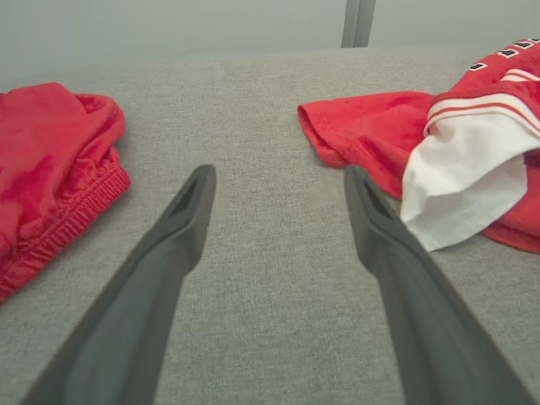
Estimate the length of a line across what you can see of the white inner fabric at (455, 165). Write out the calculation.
Actual span ≈ 6.4 cm
Endpoints: (426, 136), (503, 213)
Apparent span = √((503 - 426)² + (213 - 136)²) = 109 px
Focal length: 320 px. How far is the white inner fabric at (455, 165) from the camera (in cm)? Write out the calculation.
Distance = focal length · actual span / apparent span = 320 · 6.4 / 109 = 18.8 cm
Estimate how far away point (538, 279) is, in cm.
17.9
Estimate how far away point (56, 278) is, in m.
0.18
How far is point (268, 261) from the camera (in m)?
0.19
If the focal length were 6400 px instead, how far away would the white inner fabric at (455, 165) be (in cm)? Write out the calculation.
Distance = focal length · actual span / apparent span = 6400 · 6.4 / 109 = 375.8 cm
